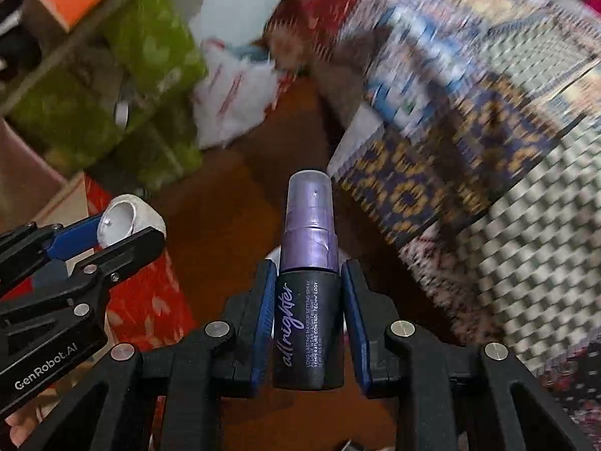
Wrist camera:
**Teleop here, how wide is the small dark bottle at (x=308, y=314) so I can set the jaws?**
2 centimeters

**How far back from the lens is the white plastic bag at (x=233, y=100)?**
86 centimeters

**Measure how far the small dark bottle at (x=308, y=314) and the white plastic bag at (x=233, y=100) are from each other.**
85 centimeters

